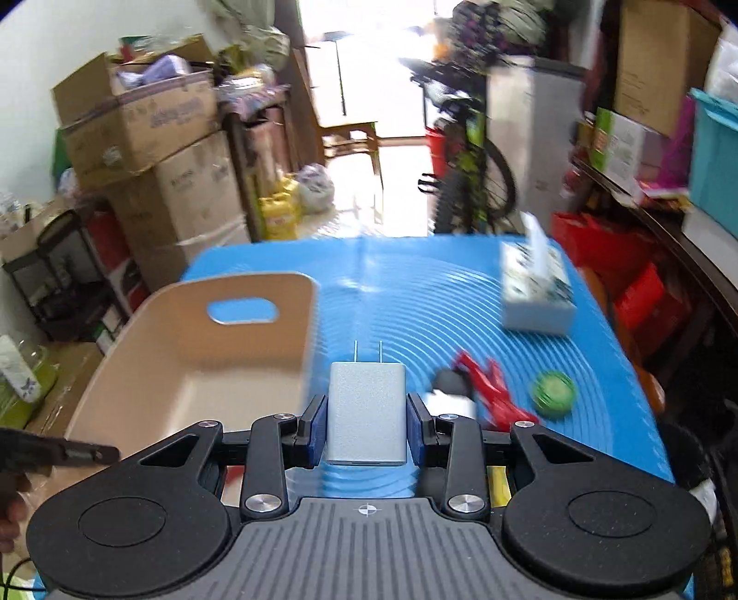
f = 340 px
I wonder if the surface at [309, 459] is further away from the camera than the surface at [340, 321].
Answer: No
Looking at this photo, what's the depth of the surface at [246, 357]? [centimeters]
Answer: The depth is 38.8cm.
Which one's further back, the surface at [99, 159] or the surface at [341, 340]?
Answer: The surface at [99, 159] is more distant.
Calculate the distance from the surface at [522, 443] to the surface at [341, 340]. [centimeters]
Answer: They're about 35.2cm apart.
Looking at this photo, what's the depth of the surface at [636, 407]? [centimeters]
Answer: 29.4cm.
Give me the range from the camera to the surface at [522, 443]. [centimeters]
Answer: Close to 7.6cm.
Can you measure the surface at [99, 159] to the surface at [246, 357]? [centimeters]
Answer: The distance is about 78.9cm.
